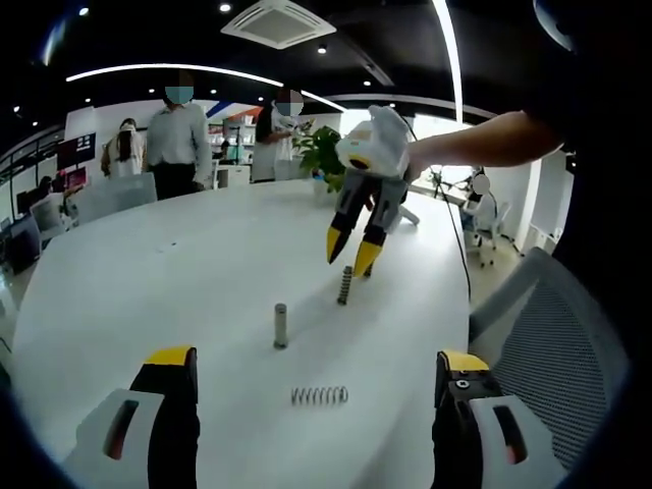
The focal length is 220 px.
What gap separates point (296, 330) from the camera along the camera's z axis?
0.819ft

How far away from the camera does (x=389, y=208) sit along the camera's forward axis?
24.6 centimetres

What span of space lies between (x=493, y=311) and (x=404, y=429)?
0.24 m

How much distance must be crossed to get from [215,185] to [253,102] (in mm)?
3094

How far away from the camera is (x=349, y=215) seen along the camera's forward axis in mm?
276

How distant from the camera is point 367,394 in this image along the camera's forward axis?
0.574ft

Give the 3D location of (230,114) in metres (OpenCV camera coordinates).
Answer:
(-2.090, -3.164, 3.876)

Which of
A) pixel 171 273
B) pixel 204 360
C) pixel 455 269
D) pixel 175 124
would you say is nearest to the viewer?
pixel 204 360

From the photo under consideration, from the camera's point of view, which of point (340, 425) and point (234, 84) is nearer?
point (340, 425)

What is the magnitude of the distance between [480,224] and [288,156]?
283.7cm

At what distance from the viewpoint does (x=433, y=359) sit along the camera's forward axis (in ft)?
0.70

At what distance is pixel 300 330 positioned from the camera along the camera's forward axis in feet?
0.82

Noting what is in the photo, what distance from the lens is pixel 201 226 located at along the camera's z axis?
531 mm

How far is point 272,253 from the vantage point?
427 mm

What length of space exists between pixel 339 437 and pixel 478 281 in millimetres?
2756

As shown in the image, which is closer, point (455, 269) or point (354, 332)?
point (354, 332)

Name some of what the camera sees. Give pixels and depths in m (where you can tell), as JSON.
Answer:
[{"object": "loose spring", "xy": [319, 394], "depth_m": 0.173}, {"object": "spring-covered pin", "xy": [344, 285], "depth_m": 0.293}, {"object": "grey mesh chair", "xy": [572, 335]}, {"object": "bare metal pin", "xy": [280, 325], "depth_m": 0.207}]

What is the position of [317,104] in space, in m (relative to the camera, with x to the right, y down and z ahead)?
(-0.137, -4.195, 5.058)
